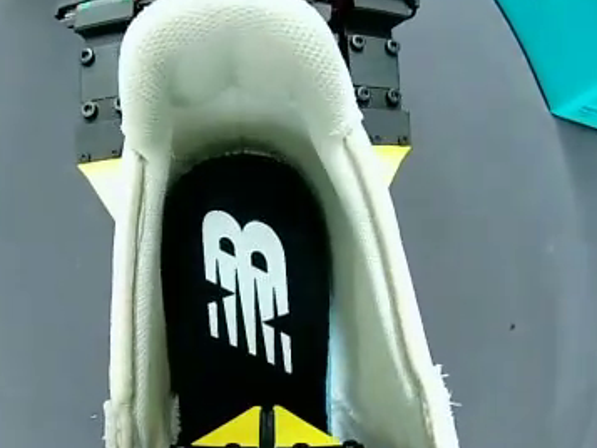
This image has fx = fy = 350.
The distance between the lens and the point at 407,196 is 171 millimetres.
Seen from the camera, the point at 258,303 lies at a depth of 117 millimetres.
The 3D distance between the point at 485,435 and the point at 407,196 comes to 139 millimetres.
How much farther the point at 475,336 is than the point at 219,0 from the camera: 109 millimetres.
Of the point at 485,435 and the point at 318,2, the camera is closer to the point at 318,2.
